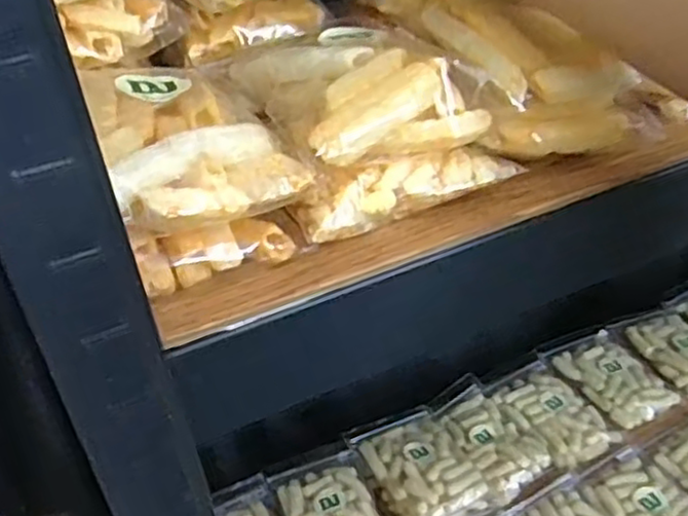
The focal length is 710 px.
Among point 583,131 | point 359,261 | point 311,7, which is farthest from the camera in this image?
point 311,7

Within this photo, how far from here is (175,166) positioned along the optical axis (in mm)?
235

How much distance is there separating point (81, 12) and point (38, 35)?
181mm

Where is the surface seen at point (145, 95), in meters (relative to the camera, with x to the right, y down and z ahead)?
(-0.076, -0.062, 0.268)

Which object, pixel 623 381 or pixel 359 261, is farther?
pixel 623 381

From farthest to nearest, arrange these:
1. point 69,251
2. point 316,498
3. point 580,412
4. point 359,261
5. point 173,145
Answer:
point 580,412, point 316,498, point 359,261, point 173,145, point 69,251

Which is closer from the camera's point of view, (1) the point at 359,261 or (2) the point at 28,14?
(2) the point at 28,14

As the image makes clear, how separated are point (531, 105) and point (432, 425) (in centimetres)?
50.5

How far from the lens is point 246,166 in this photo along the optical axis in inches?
9.72

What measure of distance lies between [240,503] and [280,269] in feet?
1.616

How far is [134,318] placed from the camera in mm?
226

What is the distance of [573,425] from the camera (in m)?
0.760

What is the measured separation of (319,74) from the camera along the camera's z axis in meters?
0.274

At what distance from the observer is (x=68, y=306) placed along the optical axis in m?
0.215

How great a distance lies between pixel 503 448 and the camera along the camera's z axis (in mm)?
734

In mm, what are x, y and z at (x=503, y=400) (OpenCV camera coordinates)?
(176, 157, 797)

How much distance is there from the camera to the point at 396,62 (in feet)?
0.883

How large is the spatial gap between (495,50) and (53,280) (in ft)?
0.635

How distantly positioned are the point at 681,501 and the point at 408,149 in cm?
55.8

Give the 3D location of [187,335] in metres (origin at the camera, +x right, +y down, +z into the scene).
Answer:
(-0.053, 0.026, 0.243)

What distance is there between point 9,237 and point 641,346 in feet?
2.623

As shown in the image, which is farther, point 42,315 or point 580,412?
point 580,412

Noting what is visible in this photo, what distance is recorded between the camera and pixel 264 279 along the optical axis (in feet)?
0.871
